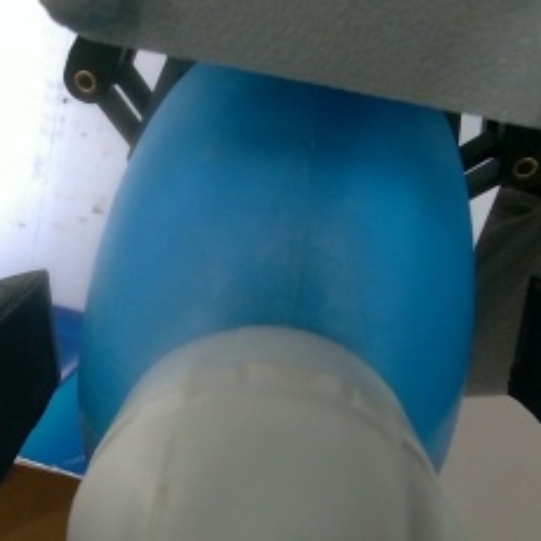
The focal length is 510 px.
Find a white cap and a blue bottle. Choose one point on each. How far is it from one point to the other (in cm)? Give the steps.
White cap: at (259, 450), depth ≈ 4.9 cm
Blue bottle: at (290, 217), depth ≈ 7.2 cm
Difference across the image ≈ 2.5 cm
Depth difference = 7.2 - 4.9 = 2.3 cm
Distance = sqrt(difference across the image^2 + depth difference^2) = sqrt(2.5^2 + 2.3^2) = 3.4 cm
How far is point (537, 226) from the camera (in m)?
0.453
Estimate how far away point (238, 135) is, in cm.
7.6
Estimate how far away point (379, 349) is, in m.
0.070
